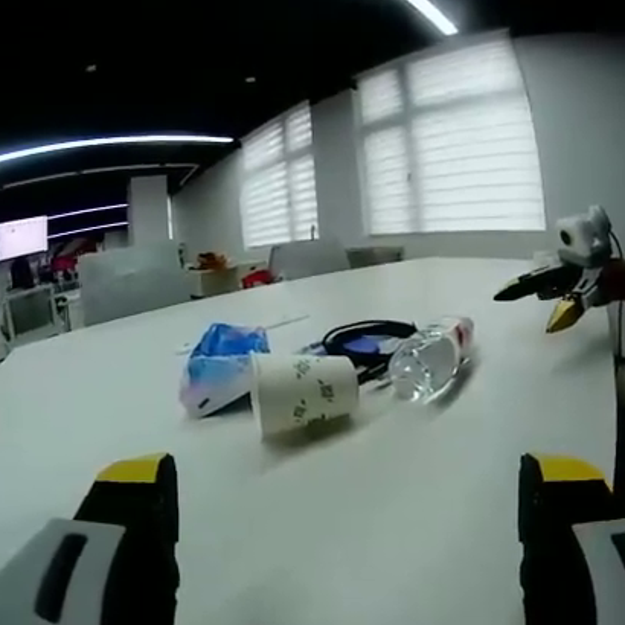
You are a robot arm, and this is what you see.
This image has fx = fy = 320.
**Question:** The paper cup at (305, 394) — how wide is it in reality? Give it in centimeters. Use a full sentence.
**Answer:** Edge to edge, the paper cup at (305, 394) spans 5.9 cm.

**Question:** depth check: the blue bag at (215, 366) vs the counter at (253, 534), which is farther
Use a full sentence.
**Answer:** Out of the blue bag at (215, 366) and the counter at (253, 534), the one further from the camera is the blue bag.

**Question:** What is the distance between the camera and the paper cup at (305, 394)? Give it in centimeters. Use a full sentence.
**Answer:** The range from the camera to the paper cup at (305, 394) is 24.0 cm.

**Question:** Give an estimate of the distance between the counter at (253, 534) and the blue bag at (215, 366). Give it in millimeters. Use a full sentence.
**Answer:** Measured point to point, the counter at (253, 534) and the blue bag at (215, 366) are 168 mm apart.

